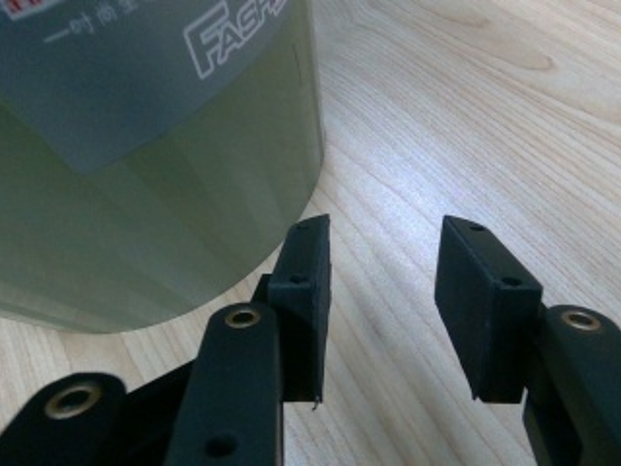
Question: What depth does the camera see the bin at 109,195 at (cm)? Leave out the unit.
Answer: 9.7

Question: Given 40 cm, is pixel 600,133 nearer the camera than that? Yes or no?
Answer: Yes.

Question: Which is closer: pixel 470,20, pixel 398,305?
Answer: pixel 398,305

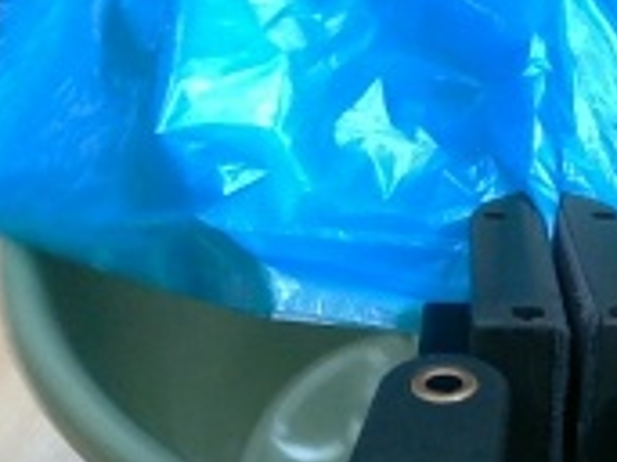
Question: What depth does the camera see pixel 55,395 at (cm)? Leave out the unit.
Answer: 15.8

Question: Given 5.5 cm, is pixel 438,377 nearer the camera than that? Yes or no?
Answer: No.

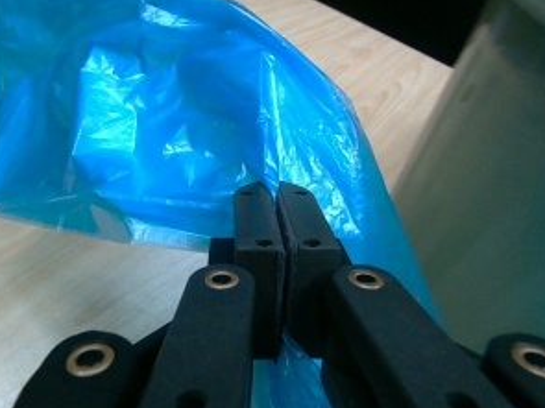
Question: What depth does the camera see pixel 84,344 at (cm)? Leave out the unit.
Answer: 5.7

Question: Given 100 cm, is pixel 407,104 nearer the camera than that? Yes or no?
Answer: Yes.

